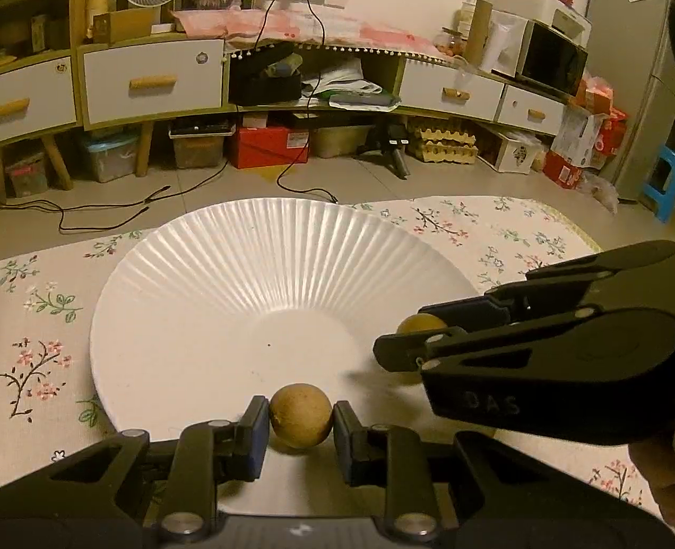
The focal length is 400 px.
The distance from the camera to the point at x=218, y=318 comes out to 21.3 cm.
The point at x=50, y=131 has a depth from the camera of 77.7 cm.
In camera coordinates, the point at x=165, y=136 has a depth of 101.8 cm.
Of the point at x=170, y=162 and the point at x=588, y=79, the one farther from the camera is the point at x=588, y=79.
The actual distance between the point at x=50, y=131 and the point at x=165, y=136 is close to 33.9 cm.
The real-world distance between the point at x=170, y=162 and the point at x=588, y=79 is approximately 176.3 cm.
Between the point at x=305, y=10 and the point at x=52, y=407, the more distant from the lens is the point at x=305, y=10.
